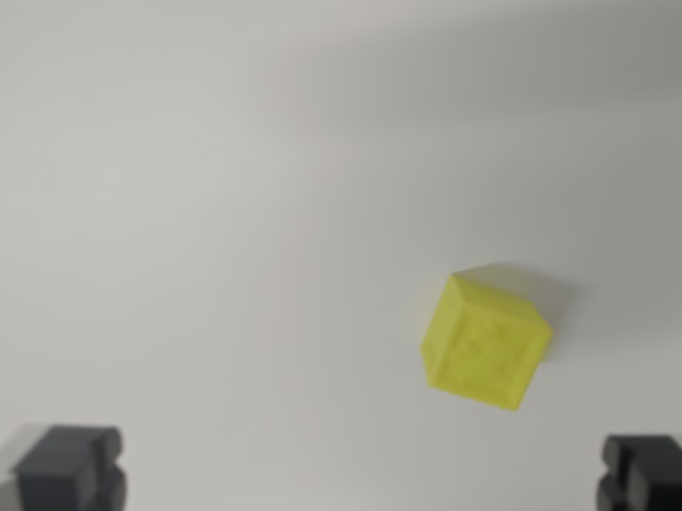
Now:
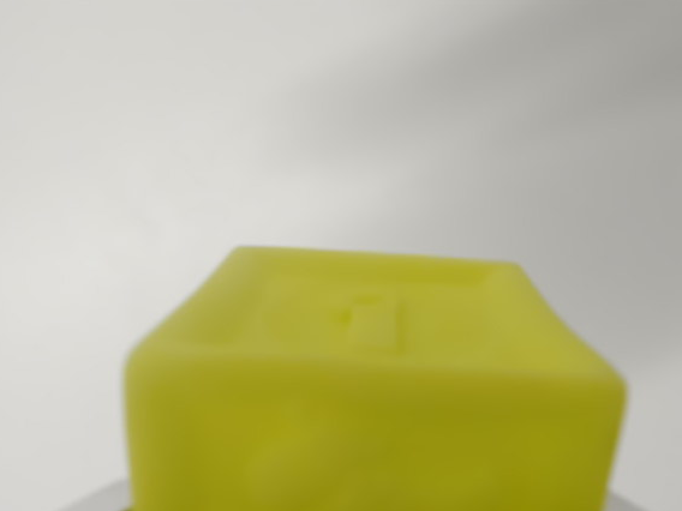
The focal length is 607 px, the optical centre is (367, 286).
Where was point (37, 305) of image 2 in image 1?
[133, 336]
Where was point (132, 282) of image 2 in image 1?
[230, 338]
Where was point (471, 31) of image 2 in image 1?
[606, 210]
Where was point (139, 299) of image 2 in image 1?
[232, 354]
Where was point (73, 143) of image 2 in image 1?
[218, 206]
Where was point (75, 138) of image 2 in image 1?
[221, 202]
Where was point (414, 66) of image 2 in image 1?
[548, 225]
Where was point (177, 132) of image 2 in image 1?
[317, 222]
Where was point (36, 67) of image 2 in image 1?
[206, 131]
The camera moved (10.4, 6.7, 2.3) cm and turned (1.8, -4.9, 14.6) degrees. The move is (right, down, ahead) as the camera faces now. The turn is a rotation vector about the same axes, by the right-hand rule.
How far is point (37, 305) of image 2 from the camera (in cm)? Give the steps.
Match in image 1: (133, 336)
Lens distortion: small
Without the rotation = (133, 336) rotated by (-1.8, 4.9, -14.6) degrees = (211, 403)
Disparity in x = 211 - 37 = 174 px
Pixels from centre = 211 - 367 = -156 px
Depth = (focal length * move right - pixels from centre * move ahead) / disparity = (607 * 10.4 - (-156) * 2.3) / 174 = (6312.8 - (-358.8)) / 174 = 6671.6 / 174 = 38.3 cm
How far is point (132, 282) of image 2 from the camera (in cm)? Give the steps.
Match in image 1: (230, 338)
Lens distortion: small
Without the rotation = (230, 338) rotated by (-1.8, 4.9, -14.6) degrees = (302, 382)
Disparity in x = 302 - 132 = 170 px
Pixels from centre = 302 - 367 = -65 px
Depth = (focal length * move right - pixels from centre * move ahead) / disparity = (607 * 10.4 - (-65) * 2.3) / 170 = (6312.8 - (-149.5)) / 170 = 6462.3 / 170 = 38.0 cm
